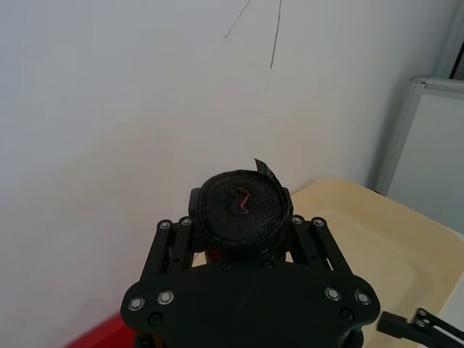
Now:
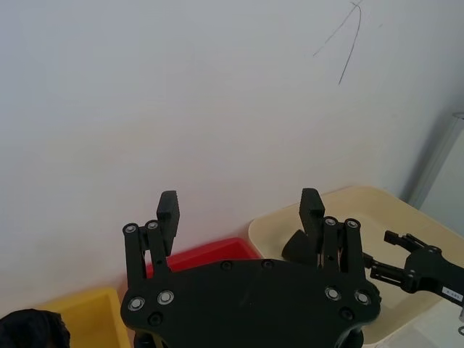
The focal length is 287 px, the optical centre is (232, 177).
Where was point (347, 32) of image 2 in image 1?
[267, 0]
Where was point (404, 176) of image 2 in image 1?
[368, 156]
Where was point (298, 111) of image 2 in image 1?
[222, 113]
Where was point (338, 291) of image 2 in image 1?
on the gripper
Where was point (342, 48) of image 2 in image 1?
[265, 23]
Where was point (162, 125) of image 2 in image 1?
[5, 179]
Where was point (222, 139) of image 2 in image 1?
[117, 173]
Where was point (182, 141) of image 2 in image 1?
[50, 191]
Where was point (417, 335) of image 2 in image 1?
out of view
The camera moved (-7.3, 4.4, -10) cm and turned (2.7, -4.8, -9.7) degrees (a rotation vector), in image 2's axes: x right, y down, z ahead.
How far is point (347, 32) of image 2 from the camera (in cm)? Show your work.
In image 1: (267, 0)
Lens distortion: small
Corrected for the turn = (267, 0) rotated by (-2.7, 4.8, 9.7) degrees = (318, 25)
Parallax in x = 318 - 347 = -29 px
Pixels from centre = 318 - 232 = 86 px
Depth = (focal length × move right - pixels from centre × move ahead) / parallax = (287 × (-7.3) - 86 × (-10)) / (-29) = (-2095.1 - (-860)) / (-29) = -1235.1 / (-29) = 42.6 cm
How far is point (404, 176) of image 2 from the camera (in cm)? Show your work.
In image 1: (368, 156)
Lens distortion: small
Corrected for the turn = (368, 156) rotated by (-2.7, 4.8, 9.7) degrees = (399, 195)
Parallax in y = 195 - 176 = 19 px
Pixels from centre = 195 - 177 = 18 px
Depth = (focal length × move down - pixels from centre × move ahead) / parallax = (287 × 4.4 - 18 × (-10)) / 19 = (1262.8 - (-180)) / 19 = 1442.8 / 19 = 75.9 cm
